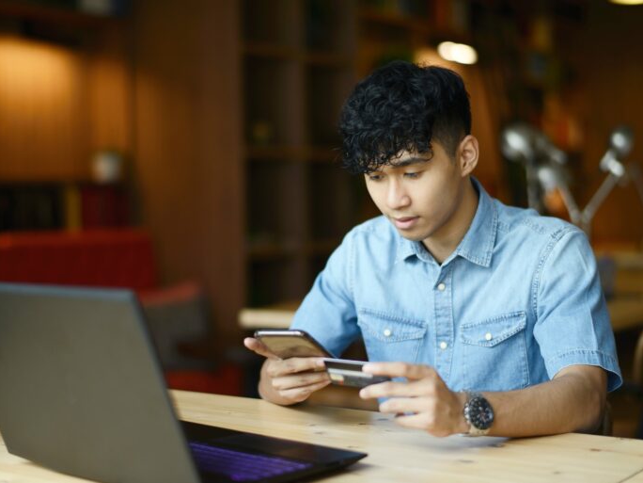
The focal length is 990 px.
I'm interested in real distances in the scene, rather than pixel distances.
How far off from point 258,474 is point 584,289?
798mm

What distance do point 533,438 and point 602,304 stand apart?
40 centimetres

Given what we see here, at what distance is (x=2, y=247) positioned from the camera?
4.16m

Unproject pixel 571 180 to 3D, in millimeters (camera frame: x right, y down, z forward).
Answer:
(1055, -258, 4197)

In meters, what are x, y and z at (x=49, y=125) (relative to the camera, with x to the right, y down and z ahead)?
(-1.40, -0.59, 5.07)

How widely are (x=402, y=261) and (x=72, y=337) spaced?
38.7 inches

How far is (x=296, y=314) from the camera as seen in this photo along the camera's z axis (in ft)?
6.97

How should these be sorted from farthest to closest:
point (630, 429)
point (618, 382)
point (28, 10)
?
point (28, 10), point (630, 429), point (618, 382)

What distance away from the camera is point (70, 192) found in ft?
16.4

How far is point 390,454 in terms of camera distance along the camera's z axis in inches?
55.3

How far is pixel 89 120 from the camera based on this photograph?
207 inches

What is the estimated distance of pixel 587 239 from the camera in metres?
1.90

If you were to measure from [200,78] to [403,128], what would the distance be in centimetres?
330

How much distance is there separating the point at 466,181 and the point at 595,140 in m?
7.89

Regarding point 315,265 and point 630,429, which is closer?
point 630,429

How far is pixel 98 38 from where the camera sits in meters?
5.17

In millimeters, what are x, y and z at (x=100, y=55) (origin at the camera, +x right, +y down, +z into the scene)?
(-1157, -973, 5166)

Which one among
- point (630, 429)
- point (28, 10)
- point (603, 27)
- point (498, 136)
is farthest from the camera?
point (603, 27)

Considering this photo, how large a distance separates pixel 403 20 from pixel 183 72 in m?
2.08

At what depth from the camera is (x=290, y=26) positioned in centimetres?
525

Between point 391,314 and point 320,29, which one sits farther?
point 320,29

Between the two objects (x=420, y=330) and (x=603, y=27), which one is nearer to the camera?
(x=420, y=330)

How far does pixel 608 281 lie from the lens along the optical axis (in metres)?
3.93
